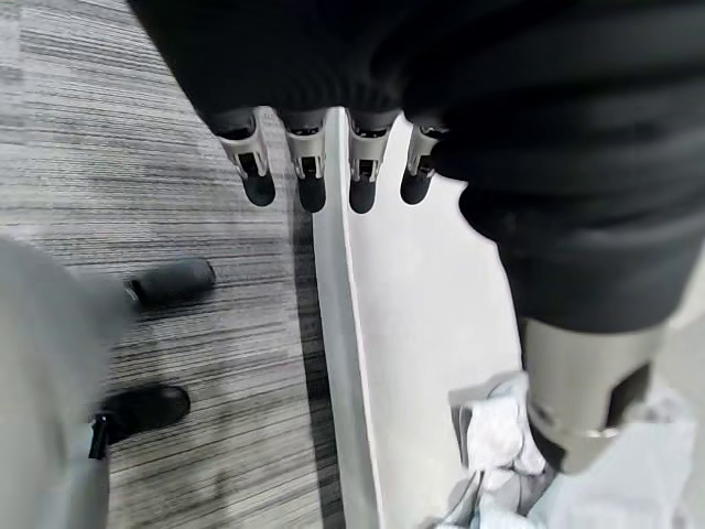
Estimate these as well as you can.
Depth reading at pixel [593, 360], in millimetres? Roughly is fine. 67 mm
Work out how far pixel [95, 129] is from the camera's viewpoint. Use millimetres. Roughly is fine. 572 mm
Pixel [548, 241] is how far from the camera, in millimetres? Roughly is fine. 60 mm
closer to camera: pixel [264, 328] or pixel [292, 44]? Pixel [292, 44]
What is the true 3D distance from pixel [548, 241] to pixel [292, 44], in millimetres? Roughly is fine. 57 mm
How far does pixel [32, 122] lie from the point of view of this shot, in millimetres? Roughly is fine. 537 mm
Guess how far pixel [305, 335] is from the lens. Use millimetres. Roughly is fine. 698 mm
